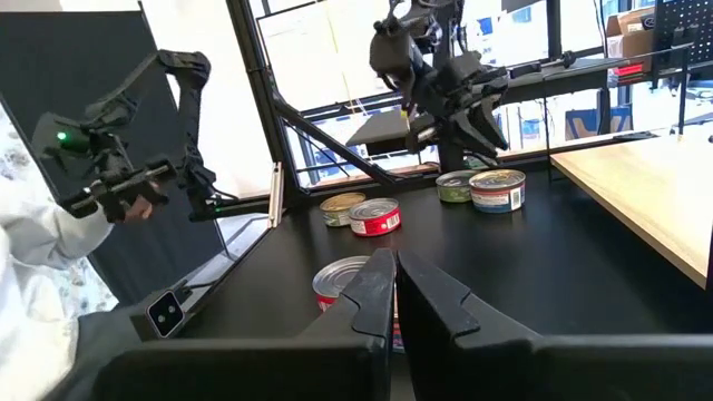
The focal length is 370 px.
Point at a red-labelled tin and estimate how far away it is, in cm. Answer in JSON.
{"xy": [374, 215], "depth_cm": 56.5}
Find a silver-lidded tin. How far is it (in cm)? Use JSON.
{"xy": [453, 187], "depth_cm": 61.8}
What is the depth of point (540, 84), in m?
0.92
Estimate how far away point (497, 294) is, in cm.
37.9
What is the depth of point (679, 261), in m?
0.31
